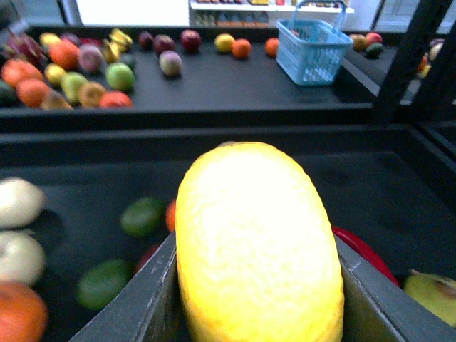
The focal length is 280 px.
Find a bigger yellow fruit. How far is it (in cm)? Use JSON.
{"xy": [258, 265], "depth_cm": 6.9}
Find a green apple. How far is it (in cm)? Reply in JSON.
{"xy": [119, 75], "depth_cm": 89.3}
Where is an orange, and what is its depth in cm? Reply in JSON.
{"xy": [241, 46], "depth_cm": 120.7}
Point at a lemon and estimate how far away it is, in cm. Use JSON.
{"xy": [224, 40], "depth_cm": 126.1}
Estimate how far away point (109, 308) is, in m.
0.06
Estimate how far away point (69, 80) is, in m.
0.82
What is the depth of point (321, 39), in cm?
112.4
